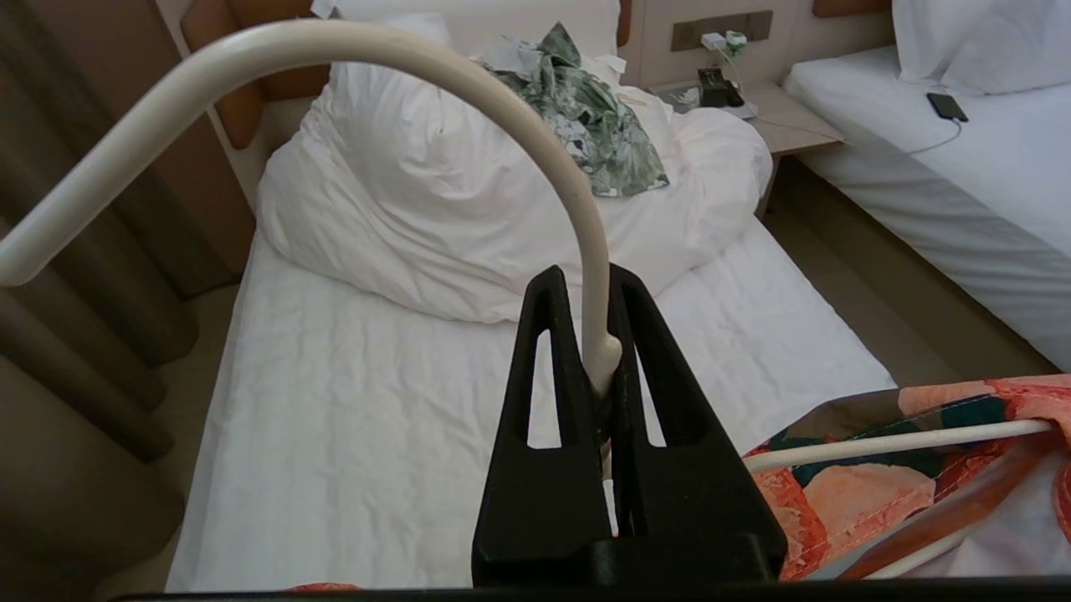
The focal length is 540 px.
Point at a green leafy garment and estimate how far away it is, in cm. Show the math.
Location: (586, 117)
Edge pixels: (517, 40), (650, 190)
Size in the image = √((650 − 517)² + (190 − 40)²) = 200 px
Real size ≈ 37.7 cm
Depth = focal length × real size ÷ size in the image = 540 × 37.7 ÷ 200 = 101.8 cm
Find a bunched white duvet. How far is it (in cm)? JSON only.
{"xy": [402, 210], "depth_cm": 103.0}
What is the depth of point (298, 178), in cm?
113.5
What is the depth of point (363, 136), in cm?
98.8
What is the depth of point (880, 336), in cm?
174.3
